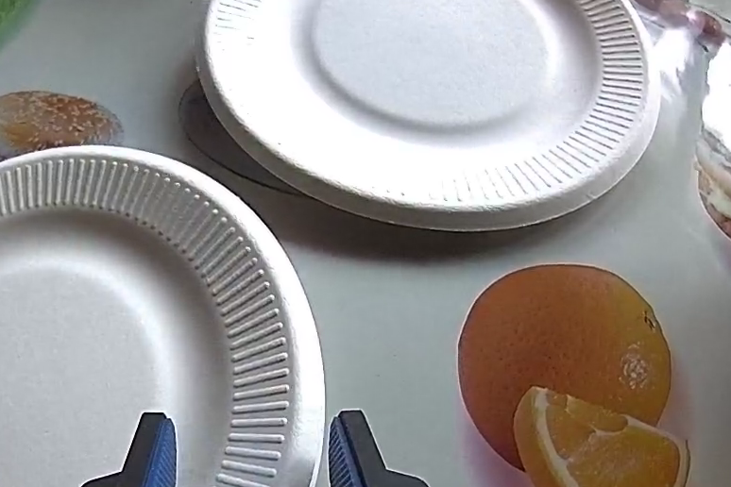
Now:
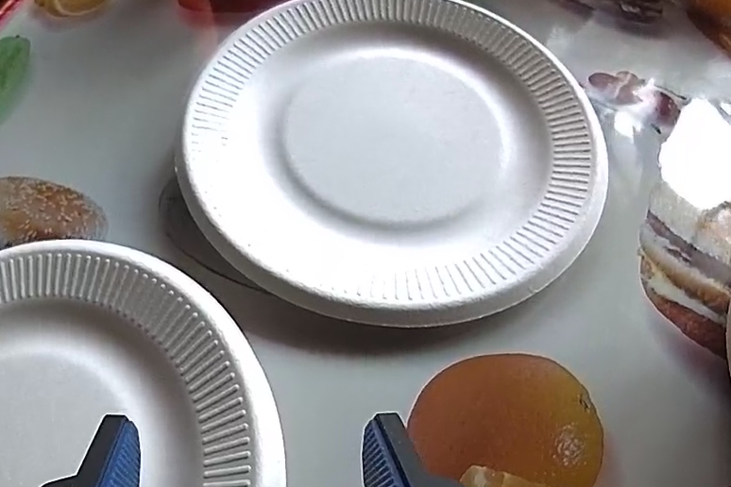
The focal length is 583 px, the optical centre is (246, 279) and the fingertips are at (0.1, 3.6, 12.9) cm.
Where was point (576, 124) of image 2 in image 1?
[624, 32]
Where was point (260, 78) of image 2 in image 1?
out of view
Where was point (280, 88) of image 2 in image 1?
out of view
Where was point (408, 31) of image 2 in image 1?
out of view
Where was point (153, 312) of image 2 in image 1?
[176, 219]
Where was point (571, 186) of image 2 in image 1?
[624, 93]
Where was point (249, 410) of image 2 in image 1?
[286, 322]
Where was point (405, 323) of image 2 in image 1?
[455, 226]
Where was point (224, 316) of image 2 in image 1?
[255, 221]
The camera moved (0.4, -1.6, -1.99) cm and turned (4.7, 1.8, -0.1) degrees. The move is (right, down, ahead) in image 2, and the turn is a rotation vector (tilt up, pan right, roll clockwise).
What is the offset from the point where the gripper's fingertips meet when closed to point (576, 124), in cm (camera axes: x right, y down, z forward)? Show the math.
Same point in image 1: (624, 32)
Lens distortion: too large to triangulate
Depth ≈ 20.7 cm
Right of the camera ≈ 13.6 cm
Down from the camera ≈ -6.4 cm
Offset = (right, down, depth) - fingertips = (13.6, -6.4, 20.7) - (0.1, 3.6, 12.9) = (13.5, -10.0, 7.8) cm
Would the fingertips close on that exact spot? no
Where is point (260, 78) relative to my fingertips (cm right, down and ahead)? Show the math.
Same point in image 1: out of view, so can't triangulate
Depth ≈ 24.6 cm
Right of the camera ≈ 0.6 cm
Down from the camera ≈ -8.8 cm
Offset = (right, down, depth) - fingertips = (0.6, -8.8, 24.6) - (0.1, 3.6, 12.9) = (0.5, -12.4, 11.7) cm
Would the fingertips close on that exact spot? no
